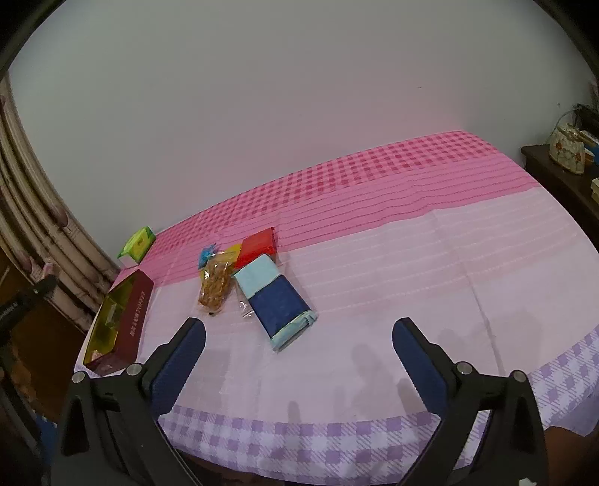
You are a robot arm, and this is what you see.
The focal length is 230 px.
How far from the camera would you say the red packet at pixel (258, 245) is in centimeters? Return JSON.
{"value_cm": 34.3}
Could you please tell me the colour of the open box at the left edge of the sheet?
The open box is dark red on the outside.
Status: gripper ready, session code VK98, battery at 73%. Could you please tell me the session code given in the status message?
The session code is VK98.
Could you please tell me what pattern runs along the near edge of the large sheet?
A checked gingham pattern
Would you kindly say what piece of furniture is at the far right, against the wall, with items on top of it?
A dark table or cabinet
